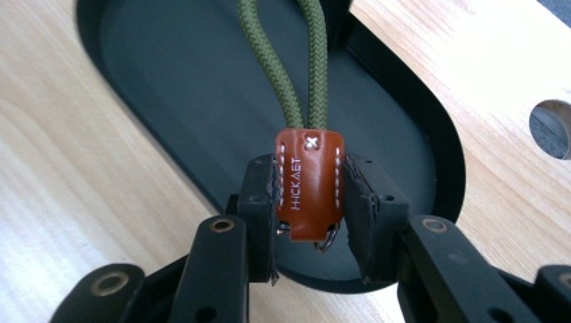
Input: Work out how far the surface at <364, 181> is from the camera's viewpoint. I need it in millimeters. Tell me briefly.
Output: The distance between the lens and the surface at <364, 181> is 82mm.
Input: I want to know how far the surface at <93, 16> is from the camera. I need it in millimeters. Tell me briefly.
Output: The surface at <93, 16> lies at roughly 211mm from the camera.
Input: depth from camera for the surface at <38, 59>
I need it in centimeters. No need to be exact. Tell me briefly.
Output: Along the camera's viewing axis, the surface at <38, 59> is 21cm out.
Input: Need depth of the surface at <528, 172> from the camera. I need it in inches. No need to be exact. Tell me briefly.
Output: Measured from the camera, the surface at <528, 172> is 9in away.
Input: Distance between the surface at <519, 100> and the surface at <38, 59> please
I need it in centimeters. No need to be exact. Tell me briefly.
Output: The estimated distance from the surface at <38, 59> to the surface at <519, 100> is 37cm.
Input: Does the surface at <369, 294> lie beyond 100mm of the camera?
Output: Yes.
